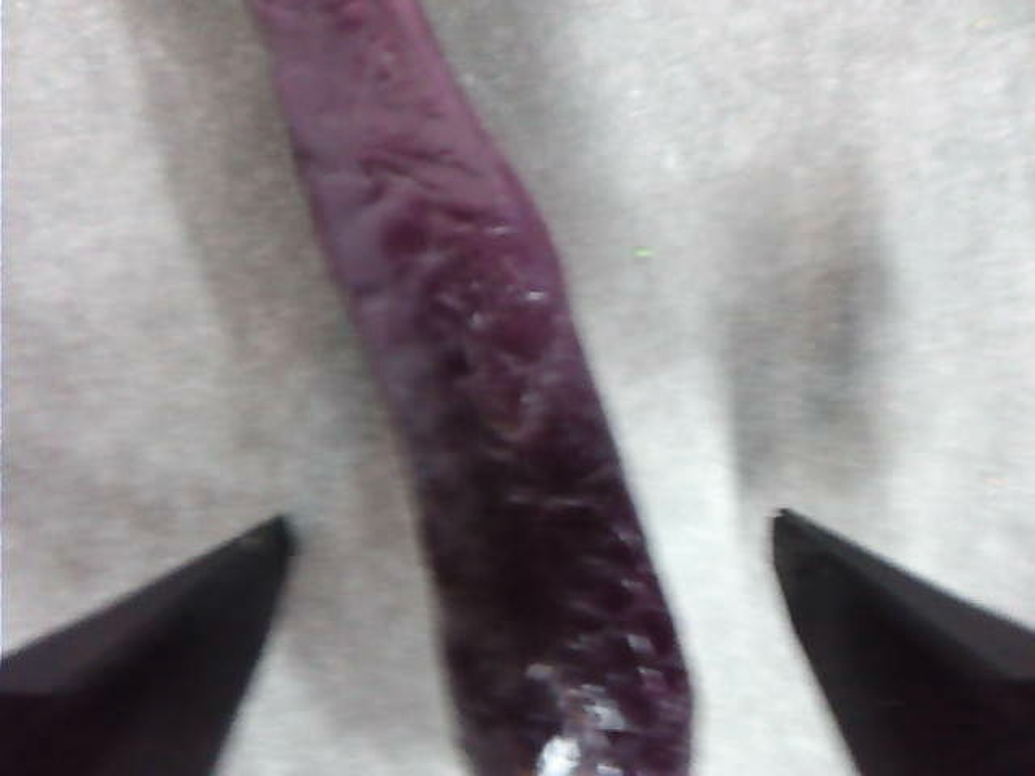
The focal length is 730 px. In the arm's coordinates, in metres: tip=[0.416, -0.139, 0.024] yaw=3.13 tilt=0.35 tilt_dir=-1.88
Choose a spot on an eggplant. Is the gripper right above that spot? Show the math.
Eggplant: at (487, 438)
Going straight down, the gripper lands at: (529, 537)
Offset right in the picture ≈ -0.008 m
Offset up in the picture ≈ 0.020 m
Picture right, in the arm's axes = (cos(yaw), sin(yaw)) = (cos(3.13), sin(3.13)) = (-1.000, 0.012)
Picture up, in the arm's axes = (-sin(yaw), cos(yaw)) = (-0.012, -1.000)
Move = offset right × picture right + offset up × picture up = -0.008 × (-1.000, 0.012) + 0.020 × (-0.012, -1.000) = (0.008, -0.020) m
New position = tip + move = (0.416, -0.139) + (0.008, -0.020) = (0.424, -0.159) m
Length of the move = √(0.008² + (-0.020)²) = 0.022 m
Lined up (within 0.02 m)? 0.022 ≥ 0.02, so no
